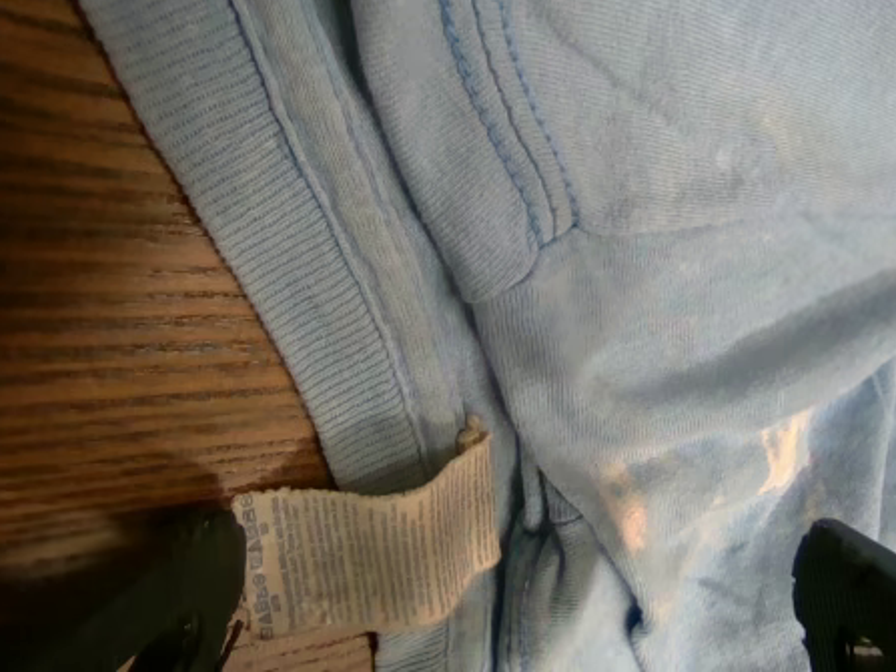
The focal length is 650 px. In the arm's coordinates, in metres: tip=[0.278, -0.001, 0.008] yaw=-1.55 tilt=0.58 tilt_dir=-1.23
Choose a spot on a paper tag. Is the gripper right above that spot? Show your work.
Paper tag: pixel (365, 562)
Where the gripper would land: (451, 477)
Gap right in the image: about -0.015 m
Gap up in the image: about -0.012 m
Image right, in the arm's axes = (cos(yaw), sin(yaw)) = (cos(-1.55), sin(-1.55)) = (0.021, -1.000)
Image up, in the arm's axes = (-sin(yaw), cos(yaw)) = (1.000, 0.021)
Move = gap right * image right + gap up * image up = -0.015 * (0.021, -1.000) + (-0.012) * (1.000, 0.021) = (-0.012, 0.015) m
Goal = tip + move = (0.278, -0.001) + (-0.012, 0.015) = (0.266, 0.014) m
Distance to move = sqrt((-0.012)^2 + 0.015^2) = 0.019 m
Lined up (within 0.02 m)? 0.019 < 0.02, so yes
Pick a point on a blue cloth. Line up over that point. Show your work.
Blue cloth: pixel (694, 209)
Where the gripper would land: (451, 477)
Gap right in the image: about 0.053 m
Gap up in the image: about 0.044 m
Image right, in the arm's axes = (cos(yaw), sin(yaw)) = (cos(-1.55), sin(-1.55)) = (0.021, -1.000)
Image up, in the arm's axes = (-sin(yaw), cos(yaw)) = (1.000, 0.021)
Move = gap right * image right + gap up * image up = 0.053 * (0.021, -1.000) + 0.044 * (1.000, 0.021) = (0.045, -0.052) m
Goal = tip + move = (0.278, -0.001) + (0.045, -0.052) = (0.323, -0.053) m
Distance to move = sqrt(0.045^2 + (-0.052)^2) = 0.069 m
Lined up before moving (within 0.02 m)? 0.069 >= 0.02, so no
